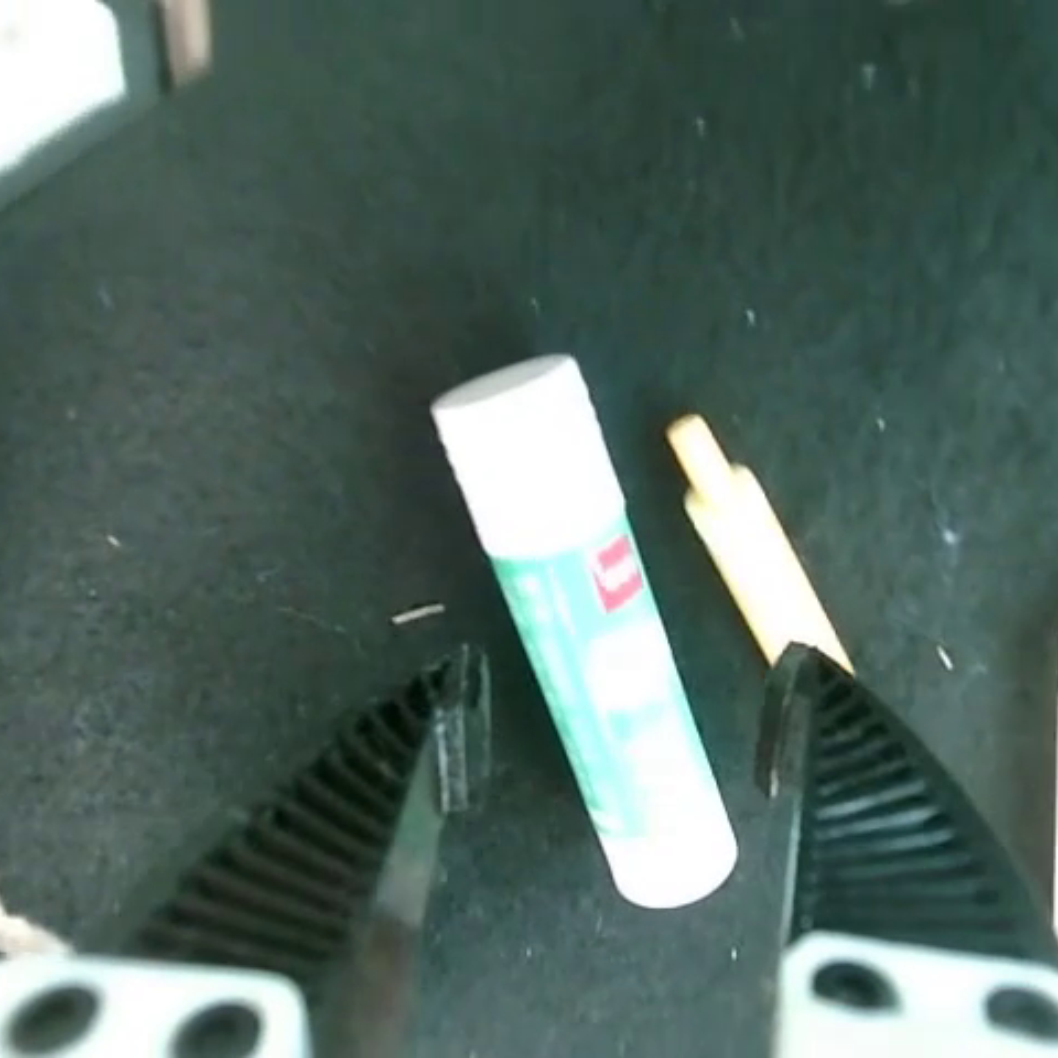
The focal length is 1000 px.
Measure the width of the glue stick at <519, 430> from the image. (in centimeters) The width across the glue stick at <519, 430> works out to 1.9 cm.
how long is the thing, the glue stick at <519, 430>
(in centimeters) The maximum extent of the glue stick at <519, 430> is roughly 8.6 cm.
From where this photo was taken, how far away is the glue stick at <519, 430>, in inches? From where the picture was taken, the glue stick at <519, 430> is about 5.2 in away.
